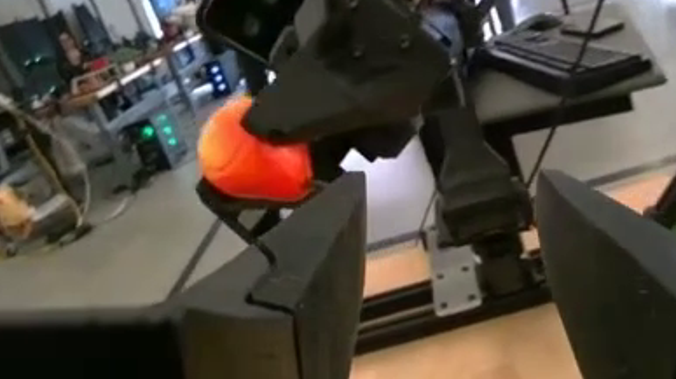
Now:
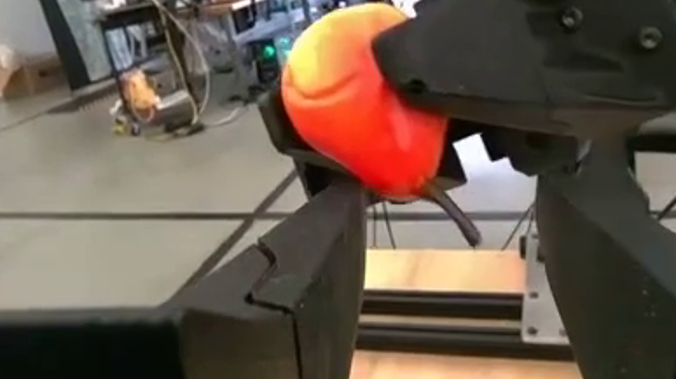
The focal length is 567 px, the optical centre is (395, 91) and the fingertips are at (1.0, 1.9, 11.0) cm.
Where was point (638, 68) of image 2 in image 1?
[411, 61]
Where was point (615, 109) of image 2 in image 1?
[407, 92]
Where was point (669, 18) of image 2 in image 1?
[411, 25]
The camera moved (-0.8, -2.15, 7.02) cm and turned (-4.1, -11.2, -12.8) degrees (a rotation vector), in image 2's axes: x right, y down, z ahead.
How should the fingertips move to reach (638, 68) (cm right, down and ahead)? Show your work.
Same point in image 1: (411, 61)
Lens distortion: small
With the camera's turn undone = (411, 61) rotated by (4.1, 11.2, 12.8) degrees = (535, 36)
Parallax in x = 535 - 638 = -103 px
Pixels from centre = 535 - 395 = 140 px
Depth = (focal length * move right - pixels from centre * move ahead) / parallax = (567 * (-0.8) - 140 * 7.02) / (-103) = (-453.6 - 982.8) / (-103) = -1436.4 / (-103) = 13.9 cm
Right of the camera = (x - centre x) * depth / focal length = (638 - 395) * 13.9 / 567 = 6.0 cm
Down from the camera = (y - centre y) * depth / focal length = (68 - 91) * 13.9 / 567 = -0.6 cm
Offset = (right, down, depth) - fingertips = (6.0, -0.6, 13.9) - (1.0, 1.9, 11.0) = (5.0, -2.5, 2.9) cm
Is that point where the fingertips would close? no
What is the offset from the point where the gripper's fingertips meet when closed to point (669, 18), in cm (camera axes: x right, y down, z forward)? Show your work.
Same point in image 1: (411, 25)
Lens distortion: small
With the camera's turn undone = (411, 25) rotated by (4.1, 11.2, 12.8) degrees = (544, -1)
Parallax in x = 544 - 669 = -125 px
Pixels from centre = 544 - 395 = 149 px
Depth = (focal length * move right - pixels from centre * move ahead) / parallax = (567 * (-0.8) - 149 * 7.02) / (-125) = (-453.6 - 1045.98) / (-125) = -1499.58 / (-125) = 12.0 cm
Right of the camera = (x - centre x) * depth / focal length = (669 - 395) * 12.0 / 567 = 5.8 cm
Down from the camera = (y - centre y) * depth / focal length = (18 - 91) * 12.0 / 567 = -1.5 cm
Offset = (right, down, depth) - fingertips = (5.8, -1.5, 12.0) - (1.0, 1.9, 11.0) = (4.8, -3.4, 1.0) cm
Is that point where the fingertips would close? no
